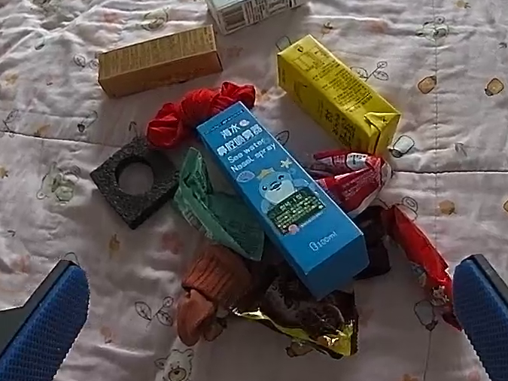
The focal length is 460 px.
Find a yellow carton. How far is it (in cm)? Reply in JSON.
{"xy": [336, 93], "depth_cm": 38.8}
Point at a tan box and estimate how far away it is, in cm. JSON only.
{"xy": [159, 71], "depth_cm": 45.3}
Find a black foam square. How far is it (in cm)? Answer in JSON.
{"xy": [136, 180], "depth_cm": 42.1}
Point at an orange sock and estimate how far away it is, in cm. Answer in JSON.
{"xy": [211, 288], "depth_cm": 33.5}
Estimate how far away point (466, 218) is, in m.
0.368
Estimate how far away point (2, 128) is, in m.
0.476
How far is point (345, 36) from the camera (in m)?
0.479
